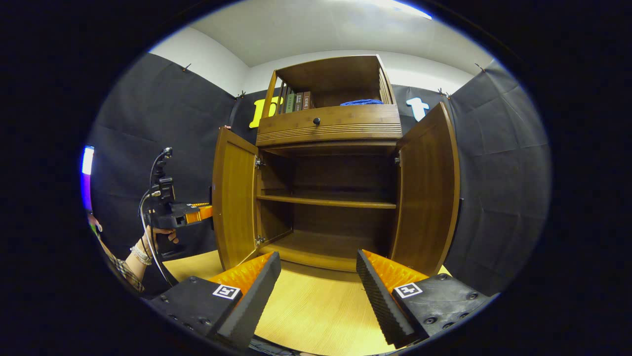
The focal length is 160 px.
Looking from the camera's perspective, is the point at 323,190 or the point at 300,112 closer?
the point at 300,112

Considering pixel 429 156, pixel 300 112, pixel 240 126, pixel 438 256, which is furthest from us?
pixel 240 126

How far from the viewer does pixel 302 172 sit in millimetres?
931

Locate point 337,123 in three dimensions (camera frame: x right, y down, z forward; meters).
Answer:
(0.071, -0.228, 0.513)

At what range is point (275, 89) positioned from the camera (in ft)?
3.74

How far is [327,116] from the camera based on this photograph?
52.8 centimetres

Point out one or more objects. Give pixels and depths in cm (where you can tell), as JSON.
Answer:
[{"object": "wooden floor", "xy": [316, 316]}, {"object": "shoe cabinet", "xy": [329, 123], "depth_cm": 52.3}]

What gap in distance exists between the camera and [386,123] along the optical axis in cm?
45.4

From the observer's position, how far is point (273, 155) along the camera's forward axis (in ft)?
2.41

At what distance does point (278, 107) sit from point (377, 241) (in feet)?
3.41

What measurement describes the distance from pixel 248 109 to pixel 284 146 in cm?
94.0

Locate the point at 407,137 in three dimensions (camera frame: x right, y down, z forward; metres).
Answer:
(0.240, -0.133, 0.356)

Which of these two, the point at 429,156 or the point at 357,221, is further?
the point at 357,221

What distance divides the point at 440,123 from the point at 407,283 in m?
0.26

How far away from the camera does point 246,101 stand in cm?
119.1

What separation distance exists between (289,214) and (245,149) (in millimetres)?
524

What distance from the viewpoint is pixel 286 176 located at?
85.1 centimetres

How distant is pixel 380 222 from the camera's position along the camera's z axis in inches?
32.34
